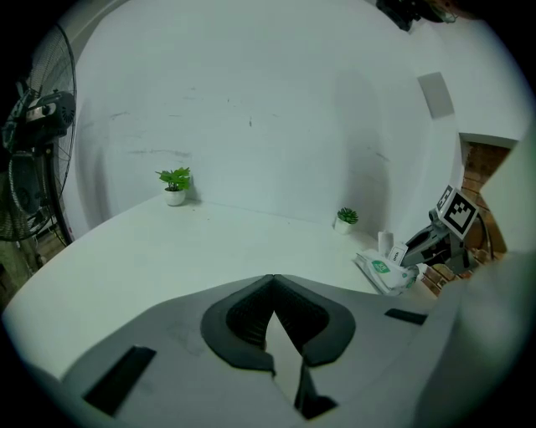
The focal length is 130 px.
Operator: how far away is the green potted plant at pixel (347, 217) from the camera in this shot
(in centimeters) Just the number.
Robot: 35.4
